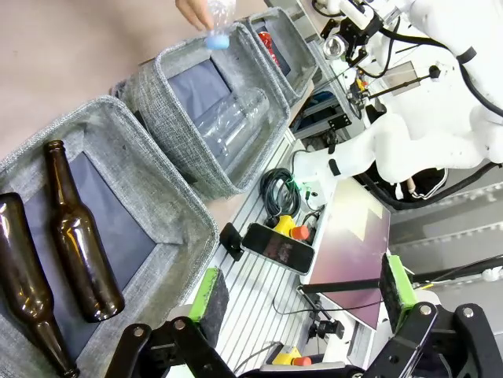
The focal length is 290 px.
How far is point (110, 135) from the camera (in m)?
0.314
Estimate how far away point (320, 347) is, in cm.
78.9
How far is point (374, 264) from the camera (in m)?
1.005
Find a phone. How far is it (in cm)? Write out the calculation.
Pixel: (279, 246)
Edges: (245, 233), (311, 263)
Span in the image = √((311 - 245)² + (263 - 233)²) = 72 px
True span ≈ 16.3 cm
Depth = focal length × true span / span in the image = 290 × 16.3 / 72 = 65.7 cm
